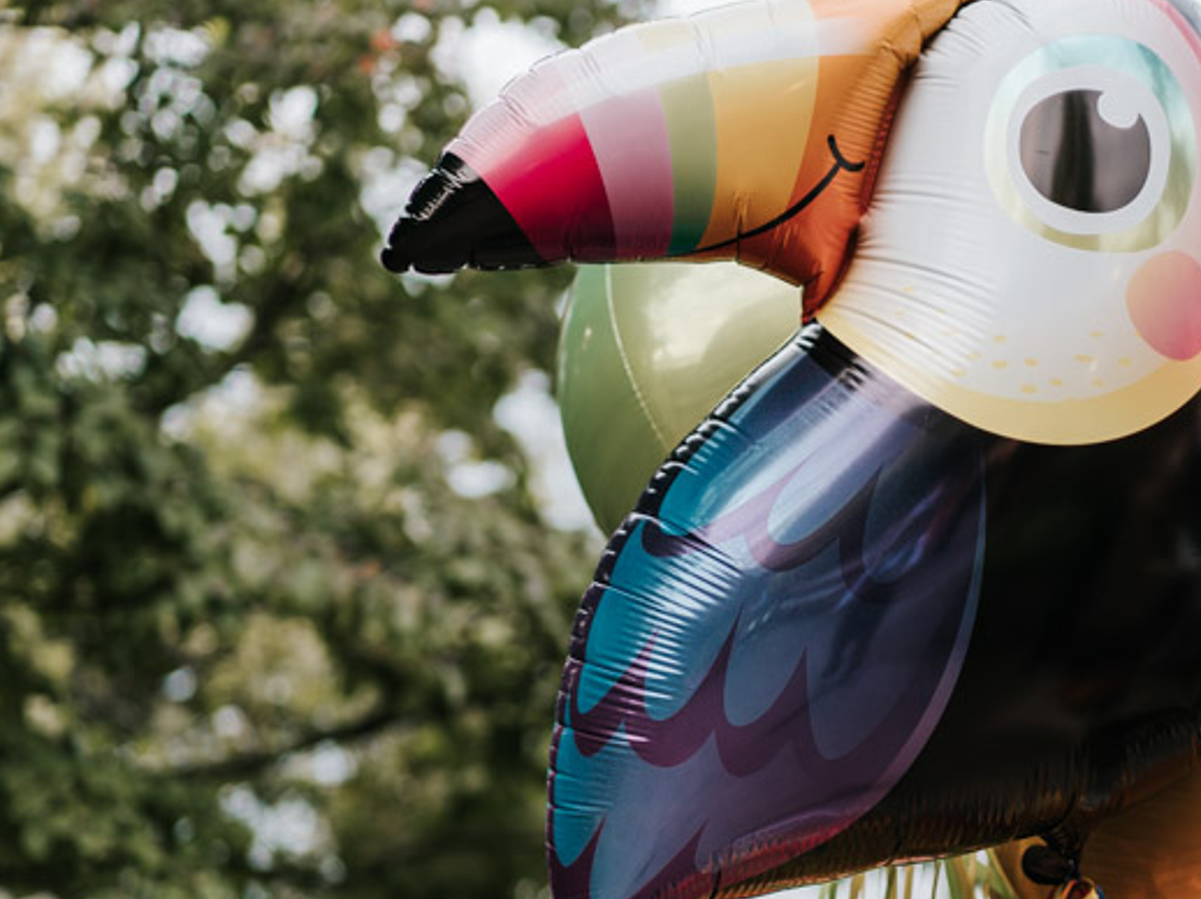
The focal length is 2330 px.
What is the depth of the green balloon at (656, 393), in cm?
206.1
